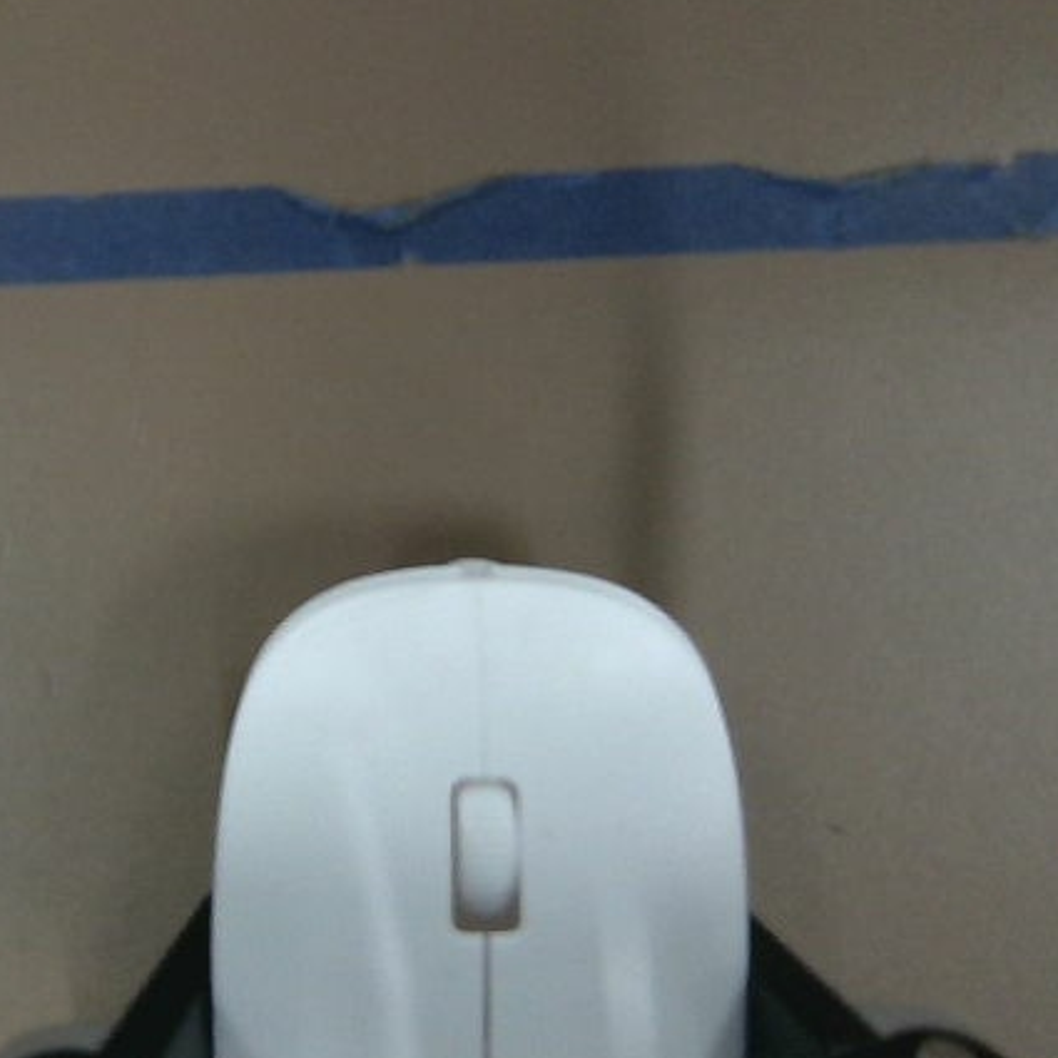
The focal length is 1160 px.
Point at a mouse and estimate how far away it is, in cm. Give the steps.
Pixel: (481, 909)
Opposite edges: (217, 837), (743, 837)
Span in pixels = 743 - 217 = 526 px
True span: about 5.7 cm
Distance = focal length * true span / span in pixels = 1160 * 5.7 / 526 = 12.6 cm
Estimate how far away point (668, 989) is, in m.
0.124
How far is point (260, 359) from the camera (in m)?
0.142
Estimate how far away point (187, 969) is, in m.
0.130
